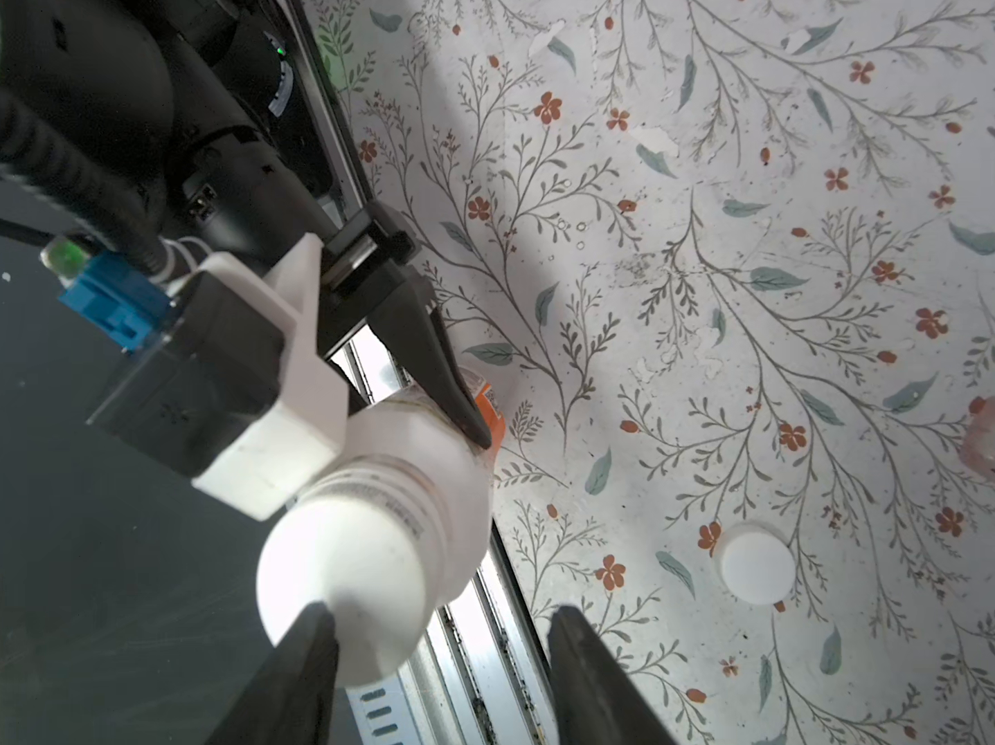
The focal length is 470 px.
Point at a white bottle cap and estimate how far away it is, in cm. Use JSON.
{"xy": [353, 550], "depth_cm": 10.6}
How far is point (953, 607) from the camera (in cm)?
25.6
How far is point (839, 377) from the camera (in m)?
0.273
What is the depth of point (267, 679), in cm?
7.3
